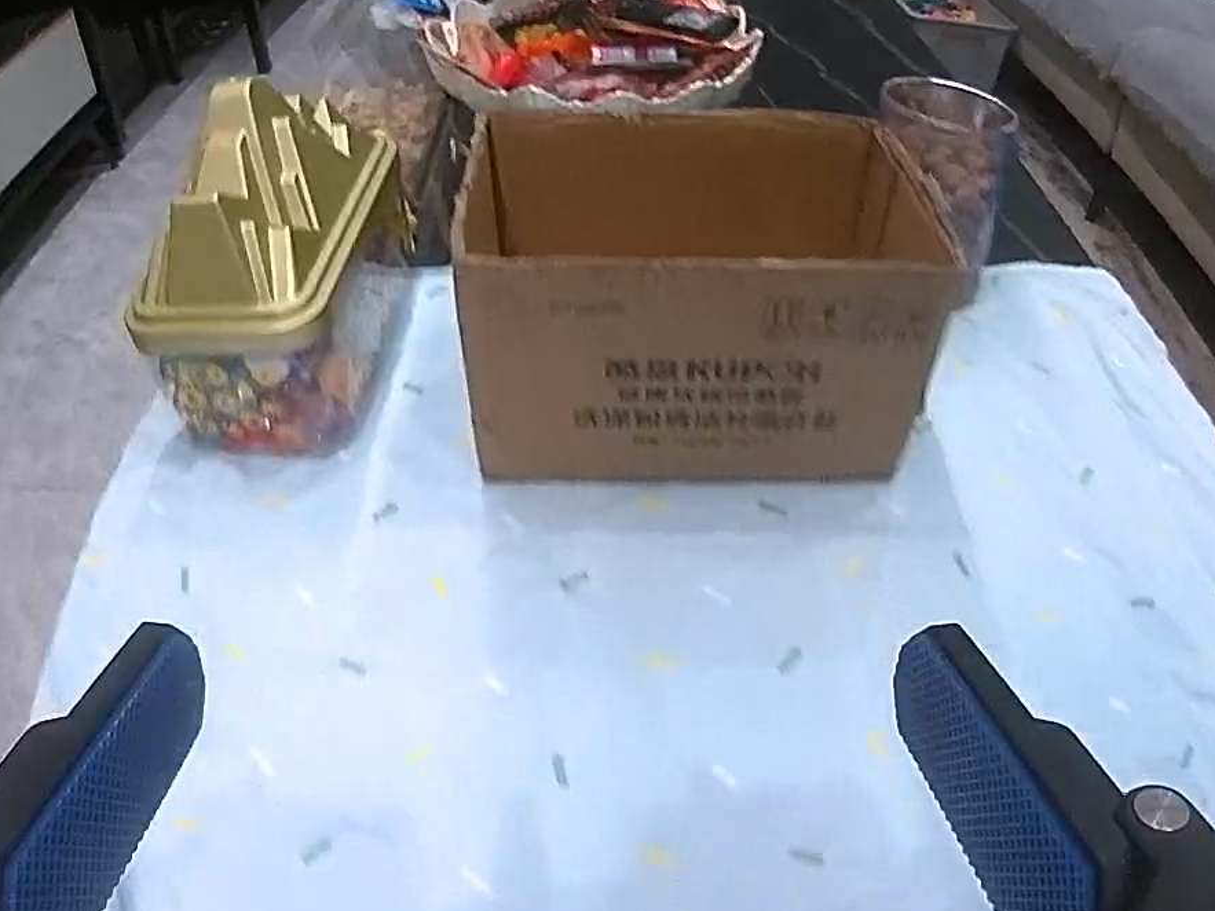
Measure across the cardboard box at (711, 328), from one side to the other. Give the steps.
Real span ≈ 20.3 cm
Edges: (710, 115), (713, 478)
Span in pixels = √((713 - 710)² + (478 - 115)²) = 363 px
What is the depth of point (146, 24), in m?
1.861
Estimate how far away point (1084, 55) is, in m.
1.229
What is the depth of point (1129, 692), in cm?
33.3
